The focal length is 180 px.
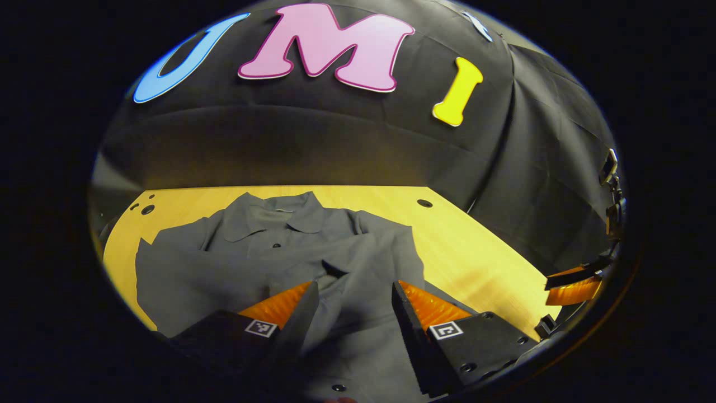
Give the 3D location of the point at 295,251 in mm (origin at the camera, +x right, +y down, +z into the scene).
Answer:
(-99, 84, 270)

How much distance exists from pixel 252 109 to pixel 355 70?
243 mm

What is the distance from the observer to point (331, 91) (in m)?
0.31

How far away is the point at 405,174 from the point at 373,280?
17.45 inches

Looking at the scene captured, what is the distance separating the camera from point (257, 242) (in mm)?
282

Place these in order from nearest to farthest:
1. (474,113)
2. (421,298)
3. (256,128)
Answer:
(421,298), (256,128), (474,113)

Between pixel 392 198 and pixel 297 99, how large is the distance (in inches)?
15.78

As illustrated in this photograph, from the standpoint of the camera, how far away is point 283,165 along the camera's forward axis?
41.9 cm

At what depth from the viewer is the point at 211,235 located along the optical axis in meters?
0.24

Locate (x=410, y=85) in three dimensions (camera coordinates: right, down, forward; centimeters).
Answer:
(13.8, -35.2, 34.8)

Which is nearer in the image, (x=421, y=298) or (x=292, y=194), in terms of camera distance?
(x=421, y=298)

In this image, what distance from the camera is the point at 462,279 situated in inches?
11.57

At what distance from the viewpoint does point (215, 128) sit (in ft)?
0.89

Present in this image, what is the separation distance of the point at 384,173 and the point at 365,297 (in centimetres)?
43.3

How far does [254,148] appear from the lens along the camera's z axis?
354 mm

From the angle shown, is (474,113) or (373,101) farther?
(474,113)

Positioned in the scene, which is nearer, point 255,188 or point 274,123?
point 274,123

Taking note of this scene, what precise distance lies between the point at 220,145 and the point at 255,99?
14.9 cm

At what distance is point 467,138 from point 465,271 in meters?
0.54

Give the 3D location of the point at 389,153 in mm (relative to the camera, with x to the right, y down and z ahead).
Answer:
(94, -173, 498)

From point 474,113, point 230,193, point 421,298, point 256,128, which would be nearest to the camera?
point 421,298

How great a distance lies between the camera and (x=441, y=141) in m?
0.52

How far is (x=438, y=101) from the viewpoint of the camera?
0.40m
